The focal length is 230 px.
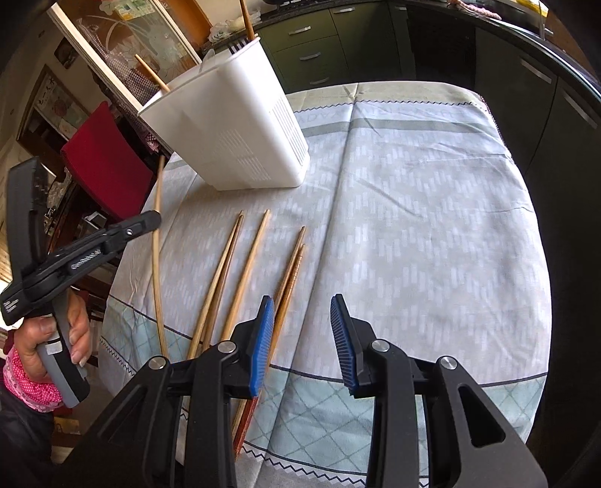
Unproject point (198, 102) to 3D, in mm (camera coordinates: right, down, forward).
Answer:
(-83, -120, 151)

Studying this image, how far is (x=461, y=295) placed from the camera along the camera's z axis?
14.6cm

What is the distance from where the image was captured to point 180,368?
6.9cm

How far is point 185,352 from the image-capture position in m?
0.211

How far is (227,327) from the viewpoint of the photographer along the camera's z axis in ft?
0.659

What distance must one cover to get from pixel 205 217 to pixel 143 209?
0.209 metres

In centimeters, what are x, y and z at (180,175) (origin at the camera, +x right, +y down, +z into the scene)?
(-21.6, -13.2, 37.0)

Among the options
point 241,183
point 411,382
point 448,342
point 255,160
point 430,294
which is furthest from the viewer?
point 241,183

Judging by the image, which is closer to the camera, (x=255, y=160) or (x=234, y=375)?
(x=234, y=375)

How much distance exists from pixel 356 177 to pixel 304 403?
0.215 metres

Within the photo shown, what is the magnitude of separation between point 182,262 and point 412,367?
10.84 inches

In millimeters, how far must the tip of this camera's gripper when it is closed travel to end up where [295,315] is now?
64

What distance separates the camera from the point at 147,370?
0.060 metres

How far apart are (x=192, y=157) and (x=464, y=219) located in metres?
0.290

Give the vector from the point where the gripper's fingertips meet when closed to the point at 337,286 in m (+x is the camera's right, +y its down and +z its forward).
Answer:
(0.030, -0.005, 0.056)

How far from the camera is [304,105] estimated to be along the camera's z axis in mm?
326

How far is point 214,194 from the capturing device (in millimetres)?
302

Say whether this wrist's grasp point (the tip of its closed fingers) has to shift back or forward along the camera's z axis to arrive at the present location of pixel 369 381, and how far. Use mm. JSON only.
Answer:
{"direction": "back", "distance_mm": 64}

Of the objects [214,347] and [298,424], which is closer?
[214,347]

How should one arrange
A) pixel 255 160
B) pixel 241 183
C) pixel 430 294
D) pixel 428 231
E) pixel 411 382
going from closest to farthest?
1. pixel 411 382
2. pixel 430 294
3. pixel 428 231
4. pixel 255 160
5. pixel 241 183

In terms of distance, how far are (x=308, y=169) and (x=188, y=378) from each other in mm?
240

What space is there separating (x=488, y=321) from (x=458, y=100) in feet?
1.004

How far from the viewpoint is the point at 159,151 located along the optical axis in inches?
45.76

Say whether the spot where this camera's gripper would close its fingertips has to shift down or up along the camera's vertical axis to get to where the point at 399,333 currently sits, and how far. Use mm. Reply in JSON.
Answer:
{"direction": "down", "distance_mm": 28}

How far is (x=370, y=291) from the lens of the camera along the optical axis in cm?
17.6

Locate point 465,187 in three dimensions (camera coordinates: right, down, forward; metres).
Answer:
(0.165, -0.060, 0.179)

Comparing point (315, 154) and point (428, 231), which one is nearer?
point (428, 231)
